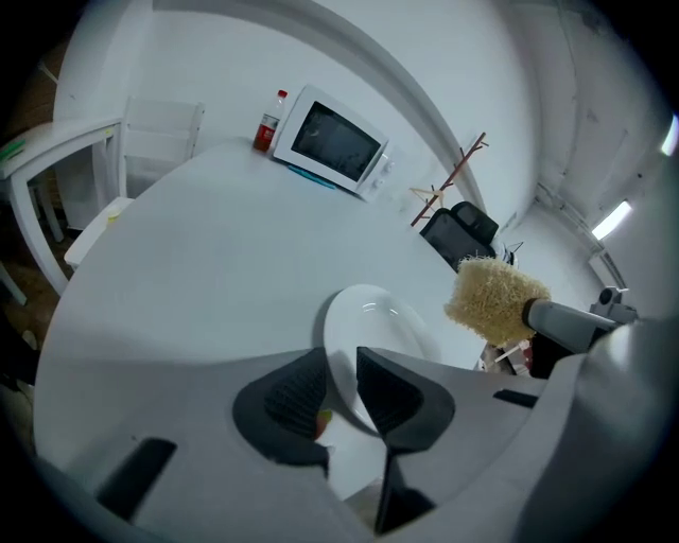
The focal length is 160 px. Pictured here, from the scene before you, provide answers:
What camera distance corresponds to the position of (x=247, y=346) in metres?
0.086

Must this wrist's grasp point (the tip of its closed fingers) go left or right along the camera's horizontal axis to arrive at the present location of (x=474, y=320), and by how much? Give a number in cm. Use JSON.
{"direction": "right", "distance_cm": 11.6}

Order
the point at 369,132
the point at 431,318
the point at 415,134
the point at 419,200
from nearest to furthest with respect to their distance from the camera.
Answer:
the point at 431,318
the point at 369,132
the point at 415,134
the point at 419,200

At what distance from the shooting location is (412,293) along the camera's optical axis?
0.257 metres

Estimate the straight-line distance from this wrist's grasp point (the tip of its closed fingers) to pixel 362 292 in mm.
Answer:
65

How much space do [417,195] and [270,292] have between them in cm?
156.0

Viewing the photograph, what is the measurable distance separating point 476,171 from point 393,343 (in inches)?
73.92

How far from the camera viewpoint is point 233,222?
154mm

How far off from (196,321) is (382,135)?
26.09 inches

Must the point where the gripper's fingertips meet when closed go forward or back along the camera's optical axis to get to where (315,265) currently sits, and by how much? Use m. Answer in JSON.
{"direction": "forward", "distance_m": 0.067}

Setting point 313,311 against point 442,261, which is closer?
point 313,311

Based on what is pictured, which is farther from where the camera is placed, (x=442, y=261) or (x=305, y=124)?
(x=442, y=261)

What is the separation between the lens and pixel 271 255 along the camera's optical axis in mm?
151

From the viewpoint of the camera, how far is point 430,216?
4.150ft

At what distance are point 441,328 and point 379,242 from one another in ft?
0.707

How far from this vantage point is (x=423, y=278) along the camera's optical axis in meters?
0.346

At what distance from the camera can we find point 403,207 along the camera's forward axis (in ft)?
4.450

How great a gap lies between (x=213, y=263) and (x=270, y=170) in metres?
0.350

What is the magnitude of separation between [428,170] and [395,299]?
1456 millimetres

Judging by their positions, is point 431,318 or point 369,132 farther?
point 369,132

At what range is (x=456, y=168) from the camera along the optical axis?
957 millimetres

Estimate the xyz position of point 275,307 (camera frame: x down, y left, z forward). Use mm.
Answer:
(27, 49, 116)

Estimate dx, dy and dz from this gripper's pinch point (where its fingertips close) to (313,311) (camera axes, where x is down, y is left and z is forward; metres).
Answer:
(-0.020, 0.030, 0.022)

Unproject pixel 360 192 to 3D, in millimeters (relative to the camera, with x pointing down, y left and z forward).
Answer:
(-313, -79, 590)

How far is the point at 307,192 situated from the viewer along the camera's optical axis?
1.146ft

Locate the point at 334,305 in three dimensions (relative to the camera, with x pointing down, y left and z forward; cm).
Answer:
(2.9, 0.4, 13.1)

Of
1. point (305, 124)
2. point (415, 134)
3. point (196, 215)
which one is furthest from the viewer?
point (415, 134)
